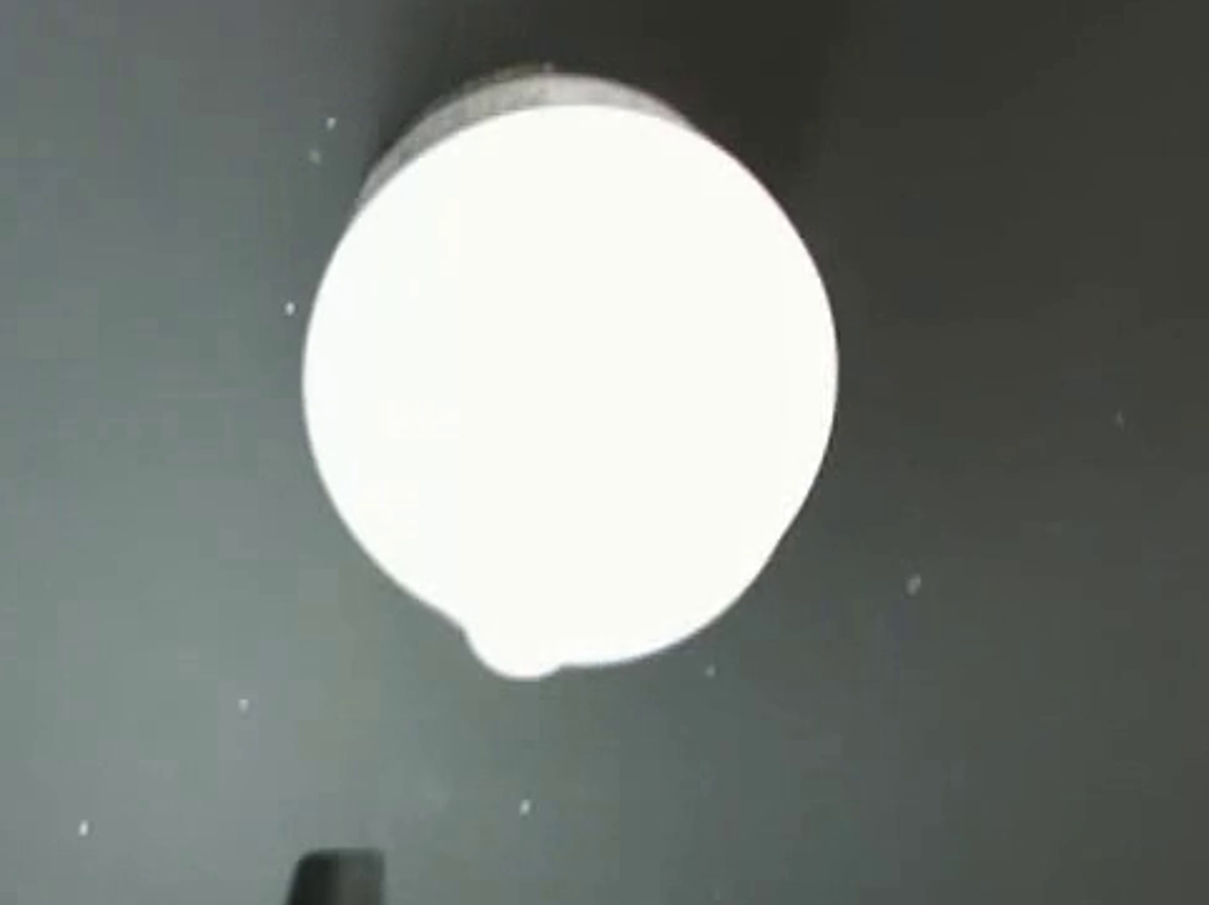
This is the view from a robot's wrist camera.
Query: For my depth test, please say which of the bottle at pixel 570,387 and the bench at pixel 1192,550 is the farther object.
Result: the bench
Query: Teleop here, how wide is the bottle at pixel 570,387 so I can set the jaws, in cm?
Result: 5.6cm
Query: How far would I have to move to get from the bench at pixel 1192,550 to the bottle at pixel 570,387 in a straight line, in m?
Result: 0.134m
